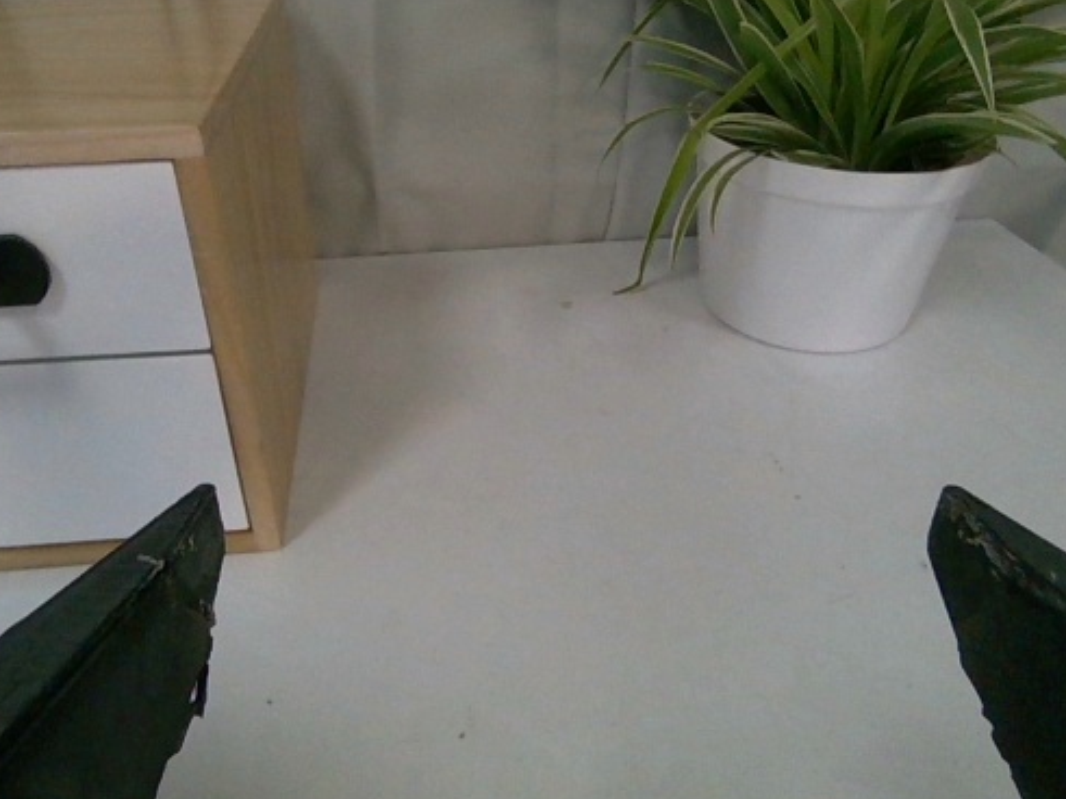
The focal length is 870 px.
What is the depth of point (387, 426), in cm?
49.6
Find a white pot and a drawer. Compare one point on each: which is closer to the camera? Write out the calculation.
White pot: pixel (839, 250), depth ≈ 50.5 cm
Drawer: pixel (120, 250), depth ≈ 31.9 cm
Comparison: 31.9 < 50.5
Closer: drawer
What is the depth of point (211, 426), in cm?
36.4
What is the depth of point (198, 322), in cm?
33.7
